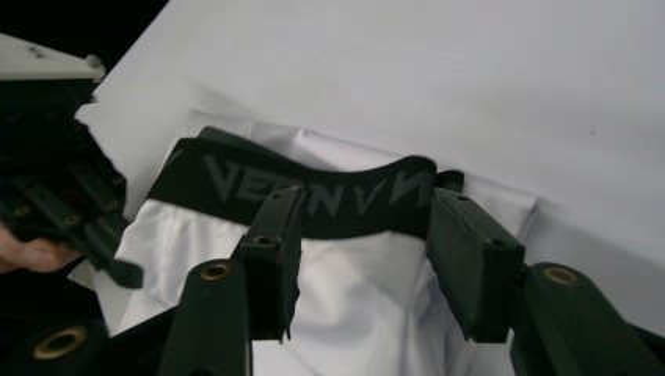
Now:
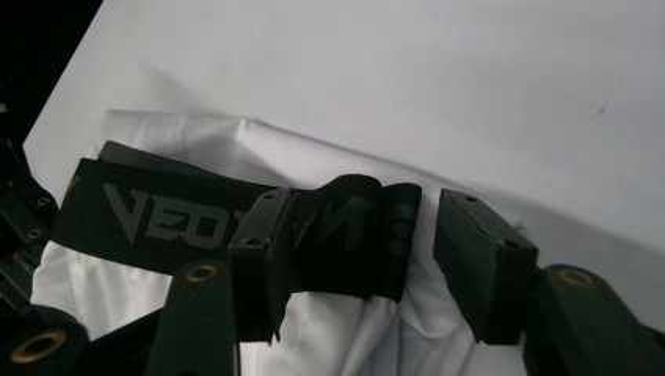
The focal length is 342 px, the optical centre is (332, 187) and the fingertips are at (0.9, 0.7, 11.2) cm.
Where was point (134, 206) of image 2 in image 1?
[228, 173]
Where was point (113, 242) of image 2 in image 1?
[208, 200]
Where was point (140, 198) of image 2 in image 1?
[234, 167]
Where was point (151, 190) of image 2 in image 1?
[243, 162]
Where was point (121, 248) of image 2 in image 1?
[215, 205]
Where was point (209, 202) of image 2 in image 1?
[289, 175]
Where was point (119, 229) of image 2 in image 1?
[215, 191]
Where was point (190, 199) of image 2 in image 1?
[275, 171]
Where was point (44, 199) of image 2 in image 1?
[119, 178]
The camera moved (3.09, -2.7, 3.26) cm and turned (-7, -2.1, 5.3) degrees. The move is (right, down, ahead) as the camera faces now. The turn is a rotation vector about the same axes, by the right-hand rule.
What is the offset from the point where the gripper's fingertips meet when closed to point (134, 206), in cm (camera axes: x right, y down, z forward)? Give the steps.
Same point in image 1: (228, 173)
Lens distortion: small
Corrected for the turn = (228, 173) rotated by (7, 2.1, -5.3) degrees = (238, 140)
Parallax in x = 238 − 134 = 104 px
Pixels from centre = 238 − 332 = -94 px
Depth = (focal length × move right − pixels from centre × move ahead) ÷ parallax = (342 × 3.09 − (-94) × 3.26) ÷ 104 = (1056.78 − (-306.44)) ÷ 104 = 1363.22 ÷ 104 = 13.1 cm
Right of the camera = (x − centre x) × depth ÷ focal length = (134 − 332) × 13.1 ÷ 342 = -7.6 cm
Down from the camera = (y − centre y) × depth ÷ focal length = (206 − 187) × 13.1 ÷ 342 = 0.7 cm
From the fingertips = (right, down, depth) − fingertips = (-7.6, 0.7, 13.1) − (0.9, 0.7, 11.2) = (-8.5, 0.0, 1.9) cm
Between the fingers? no
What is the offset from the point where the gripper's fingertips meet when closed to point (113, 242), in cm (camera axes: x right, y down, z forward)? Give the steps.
Same point in image 1: (208, 200)
Lens distortion: small
Corrected for the turn = (208, 200) rotated by (7, 2.1, -5.3) degrees = (222, 169)
Parallax in x = 222 − 113 = 109 px
Pixels from centre = 222 − 332 = -110 px
Depth = (focal length × move right − pixels from centre × move ahead) ÷ parallax = (342 × 3.09 − (-110) × 3.26) ÷ 109 = (1056.78 − (-358.6)) ÷ 109 = 1415.38 ÷ 109 = 13.0 cm
Right of the camera = (x − centre x) × depth ÷ focal length = (113 − 332) × 13.0 ÷ 342 = -8.3 cm
Down from the camera = (y − centre y) × depth ÷ focal length = (242 − 187) × 13.0 ÷ 342 = 2.1 cm
From the fingertips = (right, down, depth) − fingertips = (-8.3, 2.1, 13.0) − (0.9, 0.7, 11.2) = (-9.2, 1.4, 1.8) cm
Between the fingers? no
